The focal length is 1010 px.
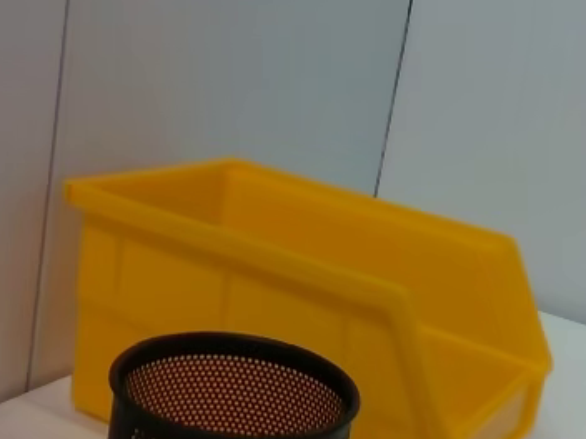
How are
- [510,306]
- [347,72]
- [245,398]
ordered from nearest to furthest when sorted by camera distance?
1. [245,398]
2. [510,306]
3. [347,72]

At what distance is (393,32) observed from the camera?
81.7 centimetres

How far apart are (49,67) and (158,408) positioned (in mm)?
202

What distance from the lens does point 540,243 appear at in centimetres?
81.4

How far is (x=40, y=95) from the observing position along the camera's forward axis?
49.5 centimetres

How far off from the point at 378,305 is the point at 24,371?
0.723 ft

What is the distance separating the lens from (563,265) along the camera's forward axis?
31.82 inches

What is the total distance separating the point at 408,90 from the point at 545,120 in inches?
4.63

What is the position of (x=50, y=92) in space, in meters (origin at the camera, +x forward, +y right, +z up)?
(0.499, -0.116, 0.062)

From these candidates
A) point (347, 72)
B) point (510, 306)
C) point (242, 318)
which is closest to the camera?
point (242, 318)

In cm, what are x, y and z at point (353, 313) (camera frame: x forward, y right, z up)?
(41.9, 2.5, -3.9)

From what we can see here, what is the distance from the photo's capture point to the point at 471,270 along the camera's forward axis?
52.9cm

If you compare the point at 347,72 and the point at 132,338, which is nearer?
the point at 132,338

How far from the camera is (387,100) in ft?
2.77

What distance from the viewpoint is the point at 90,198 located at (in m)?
0.48

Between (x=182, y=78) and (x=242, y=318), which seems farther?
(x=182, y=78)

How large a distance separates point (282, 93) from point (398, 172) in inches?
7.91

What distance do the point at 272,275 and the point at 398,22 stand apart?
0.44m

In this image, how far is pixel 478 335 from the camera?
1.743ft

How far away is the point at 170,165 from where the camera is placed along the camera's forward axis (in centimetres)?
60.0

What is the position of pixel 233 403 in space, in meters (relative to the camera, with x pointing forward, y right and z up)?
(0.376, -0.022, -0.068)

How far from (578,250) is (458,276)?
0.989 ft

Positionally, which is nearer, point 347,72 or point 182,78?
point 182,78
